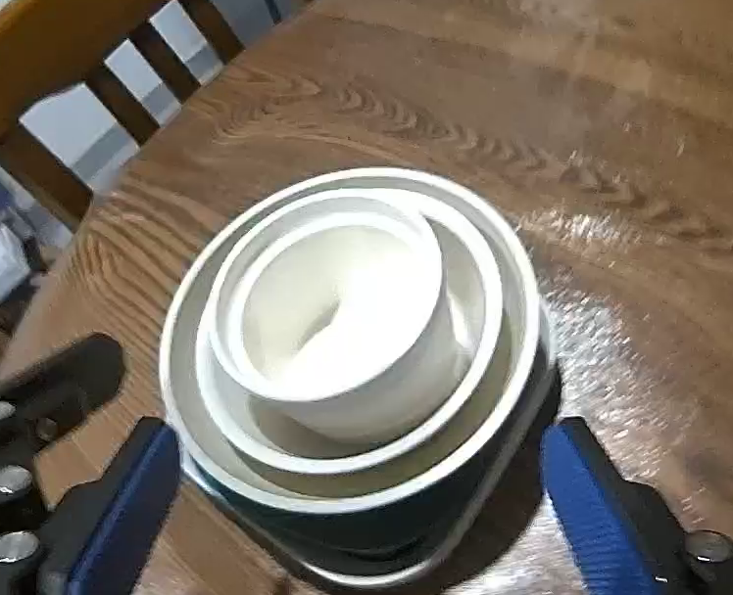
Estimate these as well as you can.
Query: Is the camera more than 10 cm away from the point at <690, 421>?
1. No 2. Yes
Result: 2
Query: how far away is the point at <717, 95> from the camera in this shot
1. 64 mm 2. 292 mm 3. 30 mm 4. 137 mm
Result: 2
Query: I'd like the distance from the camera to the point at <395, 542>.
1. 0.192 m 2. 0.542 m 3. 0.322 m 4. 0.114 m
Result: 1
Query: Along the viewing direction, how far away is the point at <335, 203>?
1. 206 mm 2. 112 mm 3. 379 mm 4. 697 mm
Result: 1
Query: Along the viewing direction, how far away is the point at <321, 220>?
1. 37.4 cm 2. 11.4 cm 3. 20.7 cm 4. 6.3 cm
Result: 3
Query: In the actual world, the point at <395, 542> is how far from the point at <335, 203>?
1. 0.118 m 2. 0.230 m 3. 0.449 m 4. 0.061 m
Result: 1
